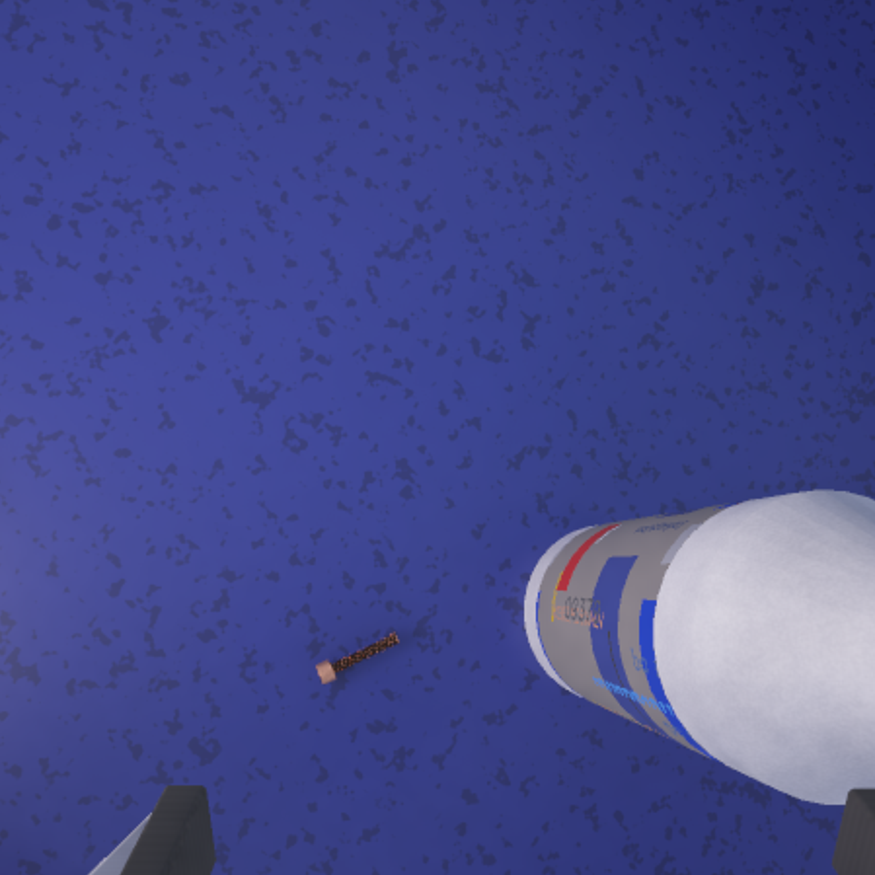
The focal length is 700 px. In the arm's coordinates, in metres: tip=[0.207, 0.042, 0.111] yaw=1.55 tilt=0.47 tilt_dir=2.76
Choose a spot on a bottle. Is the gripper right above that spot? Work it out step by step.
Bottle: pixel (770, 638)
Going straight down, the gripper lands at: (383, 653)
Error right in the image ≈ 0.063 m
Error up in the image ≈ 0.017 m
Image right, in the arm's axes = (cos(yaw), sin(yaw)) = (cos(1.55), sin(1.55)) = (0.021, 1.000)
Image up, in the arm's axes = (-sin(yaw), cos(yaw)) = (-1.000, 0.021)
Move = error right · image right + error up · image up = 0.063 · (0.021, 1.000) + 0.017 · (-1.000, 0.021) = (-0.016, 0.063) m
Target = tip + move = (0.207, 0.042) + (-0.016, 0.063) = (0.191, 0.105) m
Length of the move = √((-0.016)² + 0.063²) = 0.065 m
Lined up (within 0.02 m)? 0.065 ≥ 0.02, so no
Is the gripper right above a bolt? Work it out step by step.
Bolt: pixel (347, 661)
Going straight down, the gripper lands at: (383, 653)
Error right in the image ≈ -0.014 m
Error up in the image ≈ -0.002 m
Image right, in the arm's axes = (cos(yaw), sin(yaw)) = (cos(1.55), sin(1.55)) = (0.021, 1.000)
Image up, in the arm's axes = (-sin(yaw), cos(yaw)) = (-1.000, 0.021)
Move = error right · image right + error up · image up = -0.014 · (0.021, 1.000) + (-0.002) · (-1.000, 0.021) = (0.002, -0.014) m
Target = tip + move = (0.207, 0.042) + (0.002, -0.014) = (0.209, 0.028) m
Length of the move = √(0.002² + (-0.014)²) = 0.014 m
Lined up (within 0.02 m)? 0.014 < 0.02, so yes
